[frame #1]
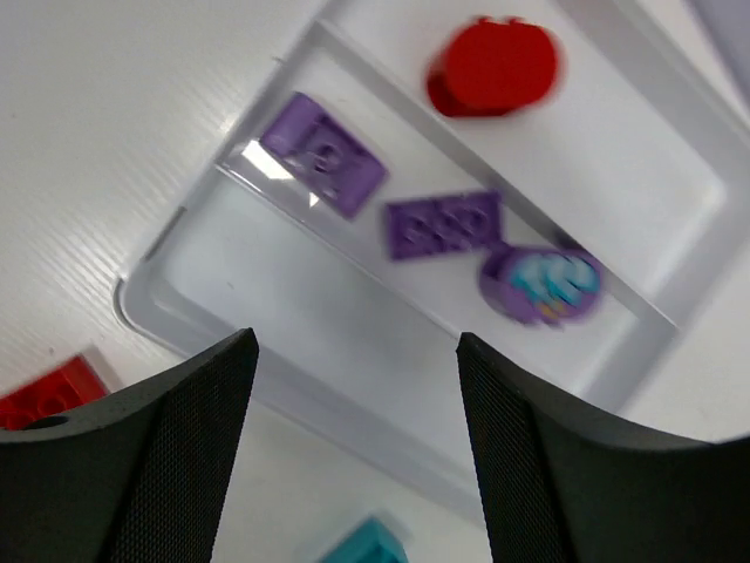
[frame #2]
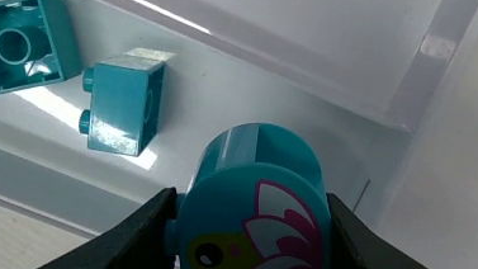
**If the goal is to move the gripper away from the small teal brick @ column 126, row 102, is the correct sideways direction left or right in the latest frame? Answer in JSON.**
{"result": "right"}

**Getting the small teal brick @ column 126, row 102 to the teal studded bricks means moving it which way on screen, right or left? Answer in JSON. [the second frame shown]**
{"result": "left"}

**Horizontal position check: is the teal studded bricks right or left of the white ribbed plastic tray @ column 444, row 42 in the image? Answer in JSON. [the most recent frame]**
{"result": "left"}

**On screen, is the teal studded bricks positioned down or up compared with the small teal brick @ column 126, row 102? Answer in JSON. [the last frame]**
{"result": "up"}

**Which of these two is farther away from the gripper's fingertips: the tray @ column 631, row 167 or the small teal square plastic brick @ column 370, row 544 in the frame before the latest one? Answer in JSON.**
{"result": "tray"}

